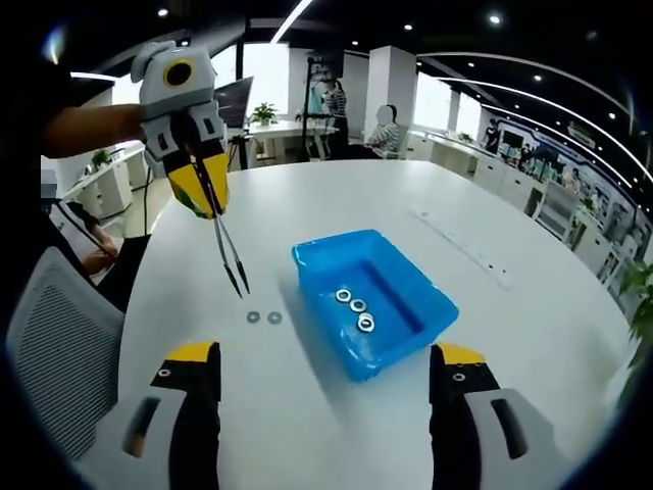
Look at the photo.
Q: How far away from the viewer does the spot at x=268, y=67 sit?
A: 2.85 meters
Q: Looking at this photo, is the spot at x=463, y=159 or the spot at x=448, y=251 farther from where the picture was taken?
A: the spot at x=463, y=159
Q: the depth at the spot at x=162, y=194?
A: 2.40 meters
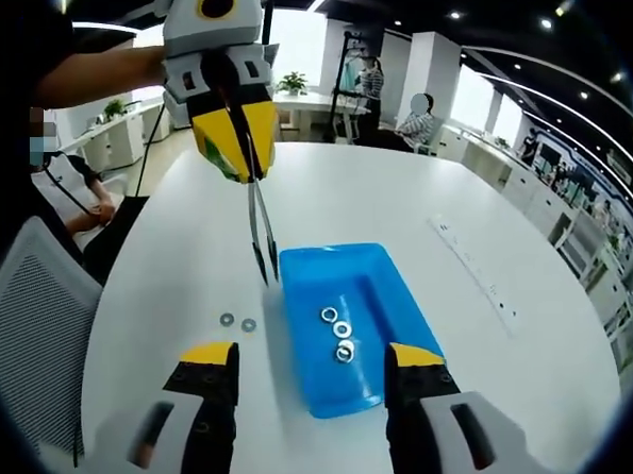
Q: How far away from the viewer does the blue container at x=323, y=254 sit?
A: 0.25 meters
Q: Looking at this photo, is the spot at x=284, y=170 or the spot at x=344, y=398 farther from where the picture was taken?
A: the spot at x=284, y=170
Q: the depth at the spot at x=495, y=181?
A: 2.48 meters
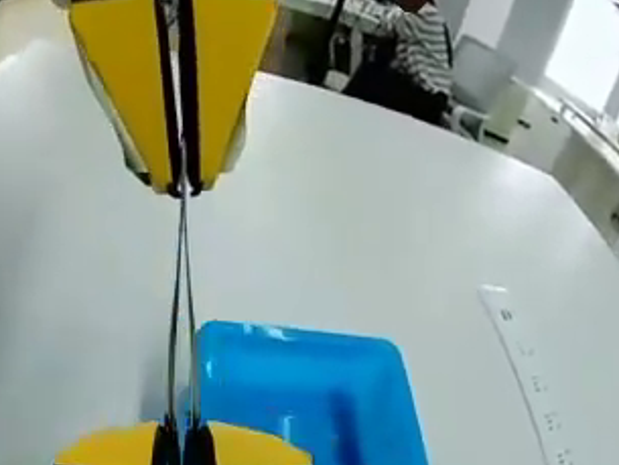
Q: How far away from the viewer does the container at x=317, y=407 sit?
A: 0.26 meters
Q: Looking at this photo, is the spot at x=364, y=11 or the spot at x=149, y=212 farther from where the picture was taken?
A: the spot at x=364, y=11
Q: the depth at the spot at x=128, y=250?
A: 0.29 meters
